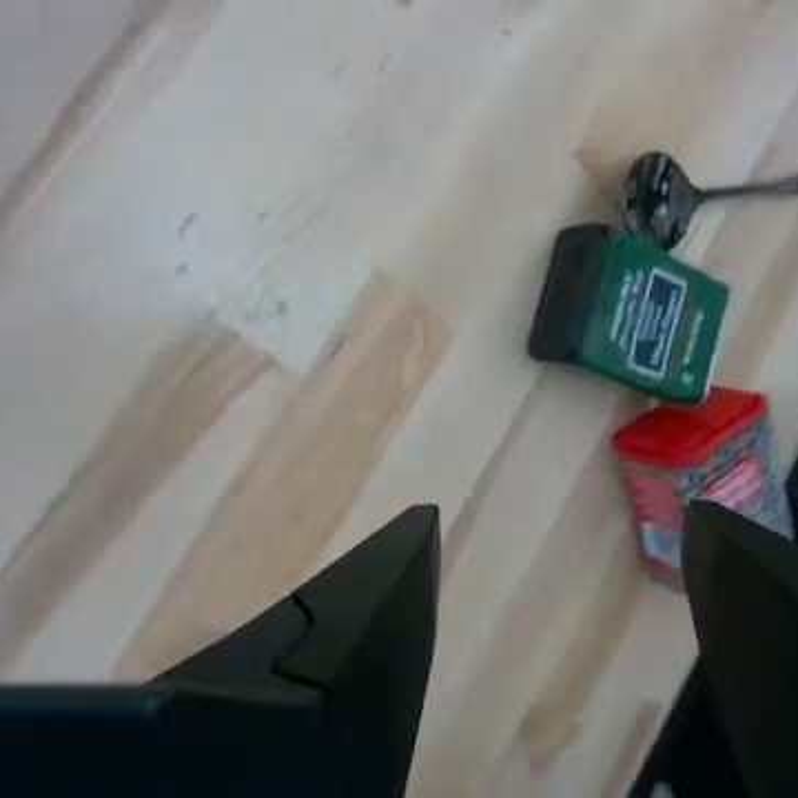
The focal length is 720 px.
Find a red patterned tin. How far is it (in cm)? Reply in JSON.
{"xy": [706, 464], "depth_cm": 31.1}
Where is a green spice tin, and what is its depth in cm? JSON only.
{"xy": [639, 309], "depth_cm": 29.9}
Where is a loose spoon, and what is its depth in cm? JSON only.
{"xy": [717, 189], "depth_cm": 35.2}
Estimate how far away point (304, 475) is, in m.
0.26
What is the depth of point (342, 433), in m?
0.27
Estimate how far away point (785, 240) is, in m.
0.39
